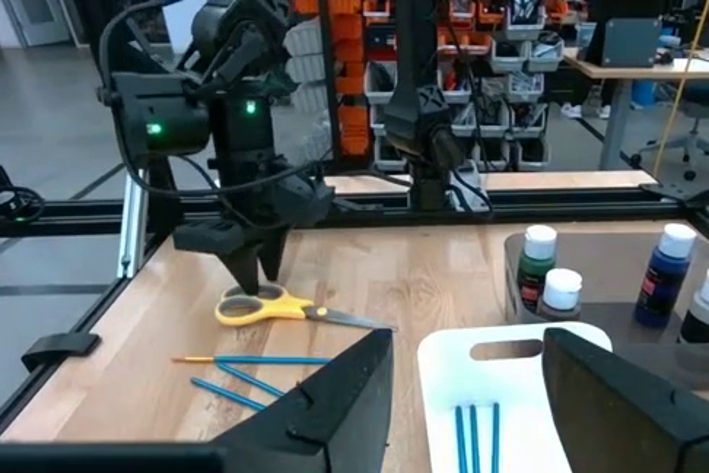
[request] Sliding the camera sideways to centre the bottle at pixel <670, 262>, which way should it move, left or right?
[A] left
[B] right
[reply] B
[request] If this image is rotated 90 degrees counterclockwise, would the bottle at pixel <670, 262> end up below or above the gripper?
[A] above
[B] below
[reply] A
